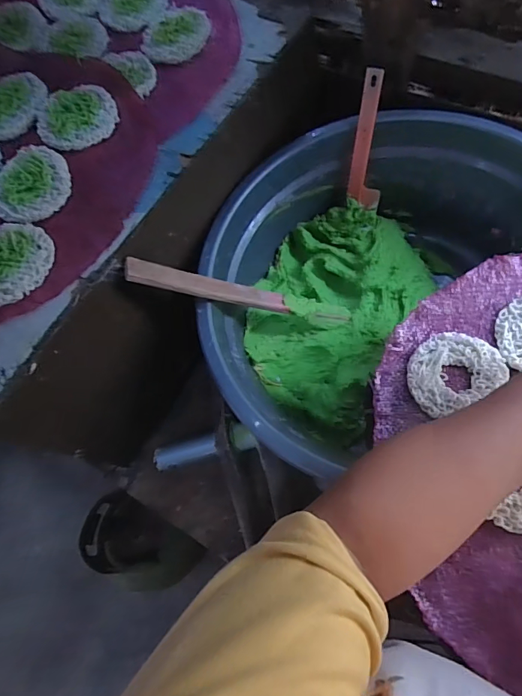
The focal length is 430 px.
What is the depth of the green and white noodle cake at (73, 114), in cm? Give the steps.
Edge pixels: (37, 118), (119, 118)
Real size ≈ 8.0 cm
Size in pixels = 119 - 37 = 82 px
Distance = focal length · real size / size in pixels = 430 · 8.0 / 82 = 42.0 cm
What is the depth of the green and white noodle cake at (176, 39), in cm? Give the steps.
Edge pixels: (142, 34), (211, 34)
Real size ≈ 7.3 cm
Size in pixels = 211 - 142 = 69 px
Distance = focal length · real size / size in pixels = 430 · 7.3 / 69 = 45.5 cm
